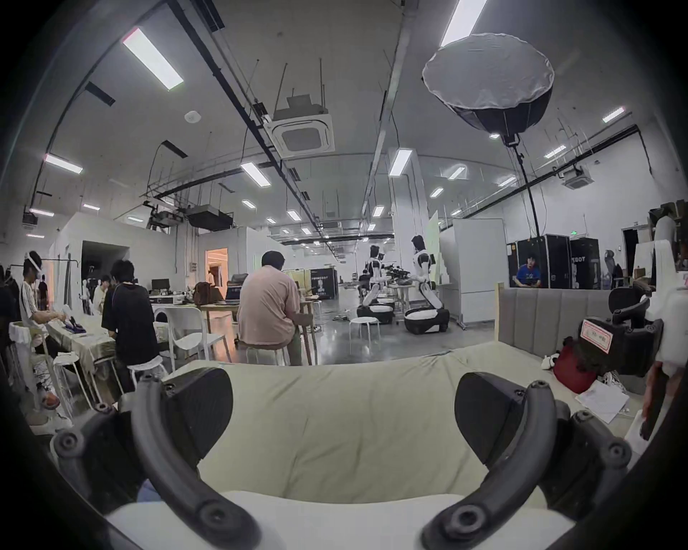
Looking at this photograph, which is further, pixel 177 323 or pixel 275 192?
pixel 275 192

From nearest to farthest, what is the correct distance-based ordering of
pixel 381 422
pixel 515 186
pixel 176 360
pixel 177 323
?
pixel 381 422
pixel 177 323
pixel 176 360
pixel 515 186

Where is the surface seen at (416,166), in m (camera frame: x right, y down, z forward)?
(2.314, -3.521, 5.739)

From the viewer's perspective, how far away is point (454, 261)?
3.136 metres

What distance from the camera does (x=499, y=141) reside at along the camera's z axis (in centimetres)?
431.7

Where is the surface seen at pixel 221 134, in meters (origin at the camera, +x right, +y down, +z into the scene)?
(-3.307, -3.793, 3.956)

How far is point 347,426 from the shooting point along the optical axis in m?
0.538

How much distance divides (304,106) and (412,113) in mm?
3226

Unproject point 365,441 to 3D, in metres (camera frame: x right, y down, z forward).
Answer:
(0.061, 0.478, 0.459)

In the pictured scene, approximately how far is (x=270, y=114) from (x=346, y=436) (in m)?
5.863

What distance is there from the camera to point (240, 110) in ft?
7.066

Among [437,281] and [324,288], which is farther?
[324,288]

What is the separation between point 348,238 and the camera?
8042 millimetres

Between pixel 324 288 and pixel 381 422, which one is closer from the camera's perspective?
pixel 381 422

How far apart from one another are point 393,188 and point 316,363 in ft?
18.521

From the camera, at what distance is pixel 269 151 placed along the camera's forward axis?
3.452 m

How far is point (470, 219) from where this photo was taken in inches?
111.85

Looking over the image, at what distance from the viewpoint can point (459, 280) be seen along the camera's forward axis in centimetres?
295.2

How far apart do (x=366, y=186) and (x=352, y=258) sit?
2.937m

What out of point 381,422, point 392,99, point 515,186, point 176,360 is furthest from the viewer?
point 515,186

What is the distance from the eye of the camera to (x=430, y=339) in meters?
2.622

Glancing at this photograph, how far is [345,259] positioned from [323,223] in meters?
1.914

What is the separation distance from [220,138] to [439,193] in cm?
753.6
